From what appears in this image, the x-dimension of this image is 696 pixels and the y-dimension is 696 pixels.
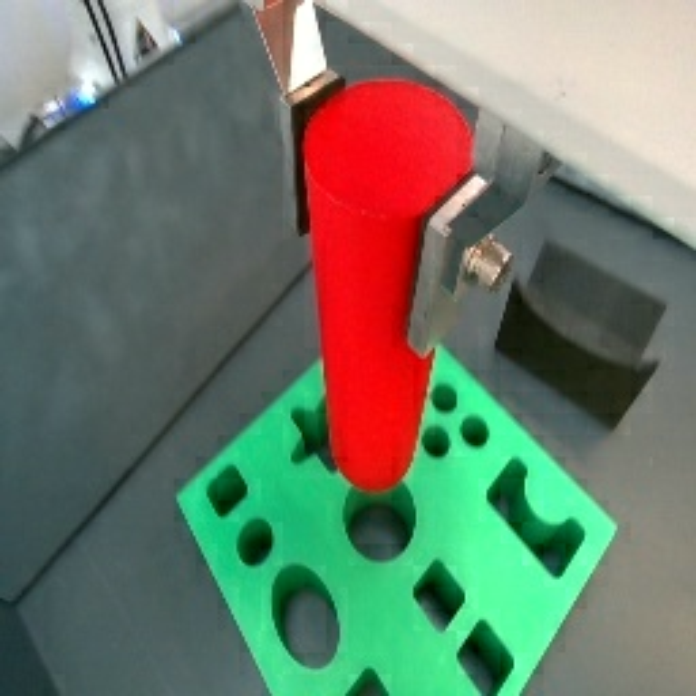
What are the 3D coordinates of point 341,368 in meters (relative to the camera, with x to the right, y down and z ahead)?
(0.001, 0.005, 0.163)

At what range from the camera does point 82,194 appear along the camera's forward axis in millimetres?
371

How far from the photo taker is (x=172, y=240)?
411mm

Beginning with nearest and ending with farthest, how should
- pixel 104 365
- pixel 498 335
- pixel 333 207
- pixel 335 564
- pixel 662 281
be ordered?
pixel 333 207 → pixel 335 564 → pixel 104 365 → pixel 498 335 → pixel 662 281

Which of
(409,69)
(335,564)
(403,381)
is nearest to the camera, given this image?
(403,381)

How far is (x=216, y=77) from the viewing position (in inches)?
17.19

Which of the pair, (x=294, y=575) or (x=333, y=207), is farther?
(x=294, y=575)

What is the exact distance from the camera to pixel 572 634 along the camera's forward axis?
0.31 meters

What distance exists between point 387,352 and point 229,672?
0.863ft

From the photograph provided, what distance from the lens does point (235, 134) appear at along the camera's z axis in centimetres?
44.6

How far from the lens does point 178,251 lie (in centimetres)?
41.5

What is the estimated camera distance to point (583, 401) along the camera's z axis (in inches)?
15.37

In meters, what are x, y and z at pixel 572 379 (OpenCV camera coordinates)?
(0.212, 0.019, 0.386)

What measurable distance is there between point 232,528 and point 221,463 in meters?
0.04

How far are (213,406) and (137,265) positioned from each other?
0.402 ft

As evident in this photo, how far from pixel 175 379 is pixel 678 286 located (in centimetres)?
53.3

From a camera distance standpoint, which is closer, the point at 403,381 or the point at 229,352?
the point at 403,381

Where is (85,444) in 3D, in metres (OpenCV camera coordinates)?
(-0.222, 0.061, 0.370)

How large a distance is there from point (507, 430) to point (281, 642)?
0.670 feet

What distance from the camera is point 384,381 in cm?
15.9

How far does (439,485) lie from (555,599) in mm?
92

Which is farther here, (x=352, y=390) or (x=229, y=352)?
(x=229, y=352)

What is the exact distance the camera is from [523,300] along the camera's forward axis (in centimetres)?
37.8
